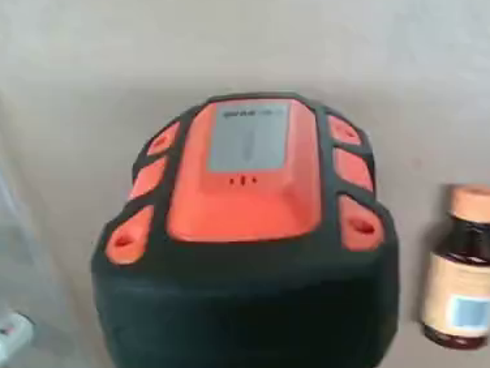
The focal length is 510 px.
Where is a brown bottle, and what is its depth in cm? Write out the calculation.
Pixel: (463, 274)
Edge pixels: (451, 347), (478, 186)
Span in pixels = sqrt((478 - 451)^2 + (347 - 186)^2) = 163 px
Physical span: about 10.0 cm
Distance = focal length * physical span / span in pixels = 510 * 10.0 / 163 = 31.3 cm
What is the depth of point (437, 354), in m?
0.366
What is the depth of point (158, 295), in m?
0.075
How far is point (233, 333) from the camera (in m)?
0.076
